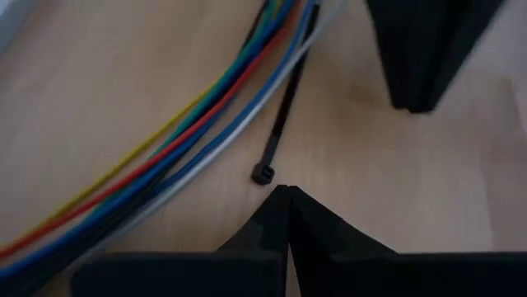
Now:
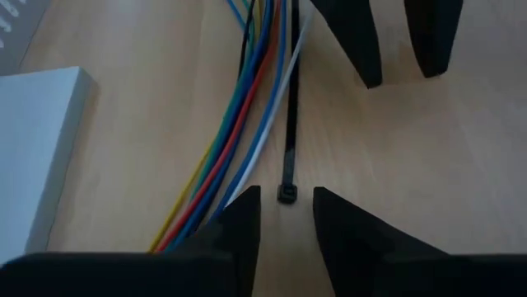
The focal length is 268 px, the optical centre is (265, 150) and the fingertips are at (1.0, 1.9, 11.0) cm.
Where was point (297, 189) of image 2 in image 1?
[274, 173]
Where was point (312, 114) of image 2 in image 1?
[305, 108]
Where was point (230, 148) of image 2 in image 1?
[220, 109]
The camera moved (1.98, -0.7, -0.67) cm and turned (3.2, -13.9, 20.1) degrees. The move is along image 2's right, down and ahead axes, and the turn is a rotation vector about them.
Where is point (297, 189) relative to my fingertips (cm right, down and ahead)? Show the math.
Same point in image 1: (274, 173)
Lens distortion: small
Corrected for the turn = (274, 173) rotated by (-3.2, 13.9, -20.1) degrees = (350, 173)
Shift in x = 350 - 297 = 53 px
Pixels from centre = 350 - 265 = 85 px
Depth = (focal length · move right - pixels from centre · move ahead) / shift = (268 · 1.98 - 85 · (-0.67)) / 53 = (530.64 - (-56.95)) / 53 = 587.59 / 53 = 11.1 cm
Right of the camera = (x - centre x) · depth / focal length = (297 - 265) · 11.1 / 268 = 1.3 cm
Down from the camera = (y - centre y) · depth / focal length = (189 - 150) · 11.1 / 268 = 1.6 cm
Offset = (right, down, depth) - fingertips = (1.3, 1.6, 11.1) - (1.0, 1.9, 11.0) = (0.3, -0.3, 0.1) cm
Is that point where the fingertips would close? yes
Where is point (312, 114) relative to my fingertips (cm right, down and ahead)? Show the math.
Same point in image 1: (305, 108)
Lens distortion: small
Corrected for the turn = (305, 108) rotated by (-3.2, 13.9, -20.1) degrees = (358, 97)
Shift in x = 358 - 312 = 46 px
Pixels from centre = 358 - 265 = 93 px
Depth = (focal length · move right - pixels from centre · move ahead) / shift = (268 · 1.98 - 93 · (-0.67)) / 46 = (530.64 - (-62.31)) / 46 = 592.95 / 46 = 12.9 cm
Right of the camera = (x - centre x) · depth / focal length = (312 - 265) · 12.9 / 268 = 2.3 cm
Down from the camera = (y - centre y) · depth / focal length = (114 - 150) · 12.9 / 268 = -1.7 cm
Offset = (right, down, depth) - fingertips = (2.3, -1.7, 12.9) - (1.0, 1.9, 11.0) = (1.3, -3.6, 1.9) cm
Is that point where the fingertips would close? no
